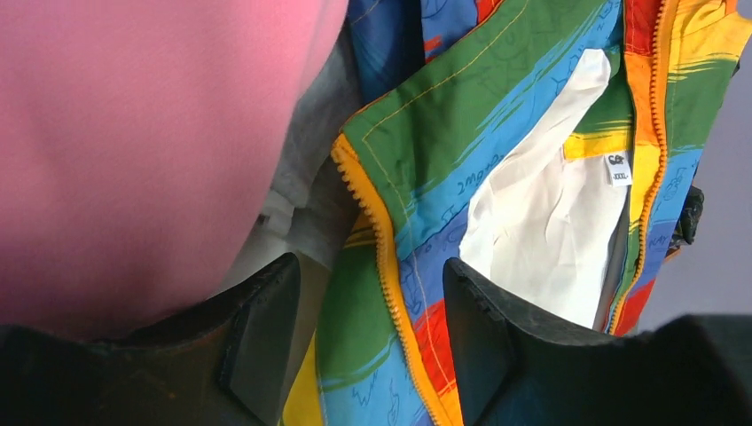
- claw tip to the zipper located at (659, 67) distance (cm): 22.9
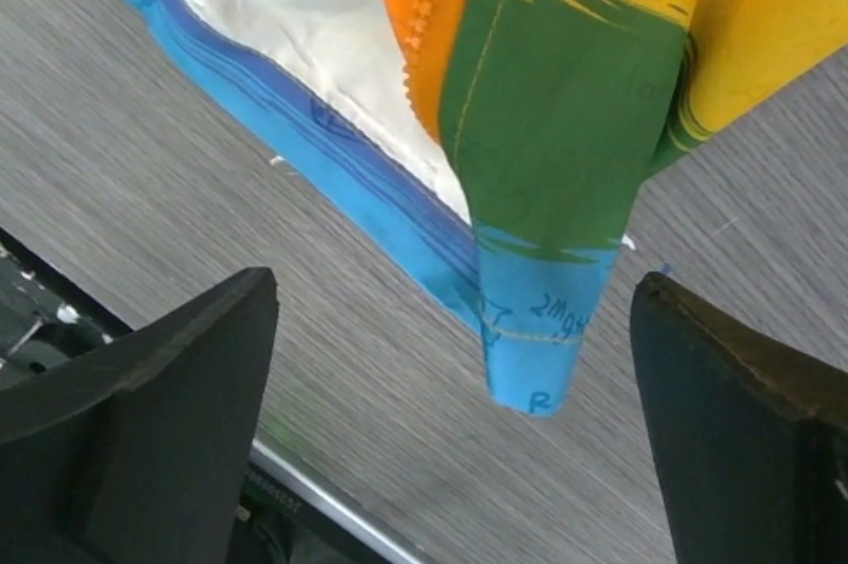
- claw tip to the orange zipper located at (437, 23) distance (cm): 5.1
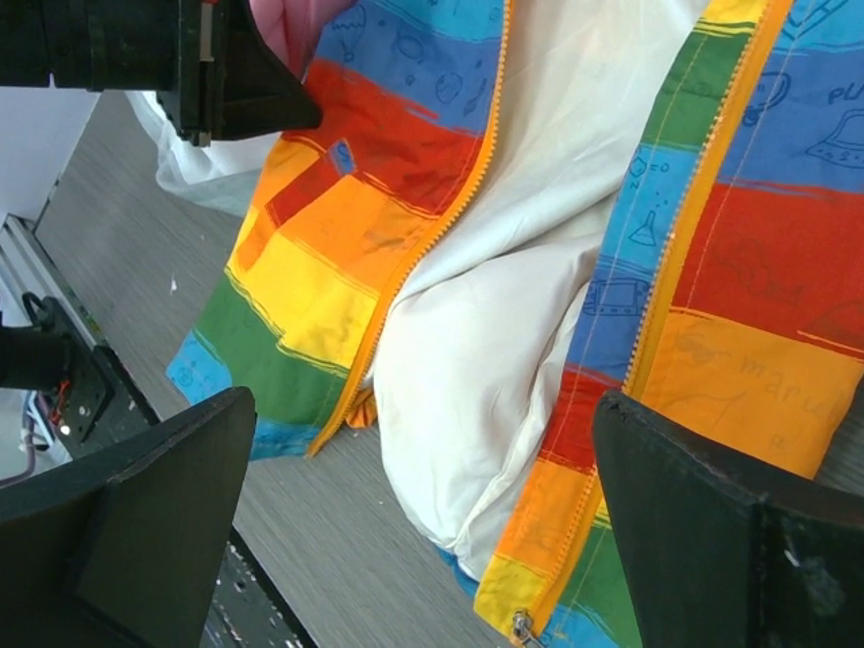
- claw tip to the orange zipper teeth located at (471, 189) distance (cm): 19.4
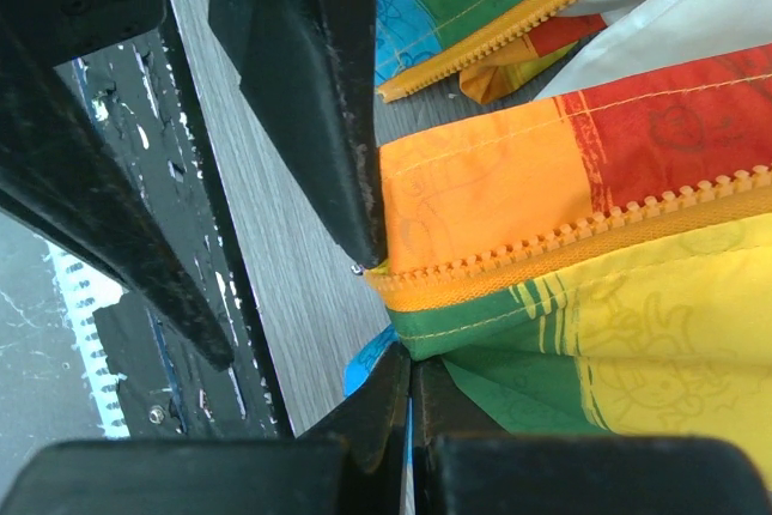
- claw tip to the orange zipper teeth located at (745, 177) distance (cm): 9.2
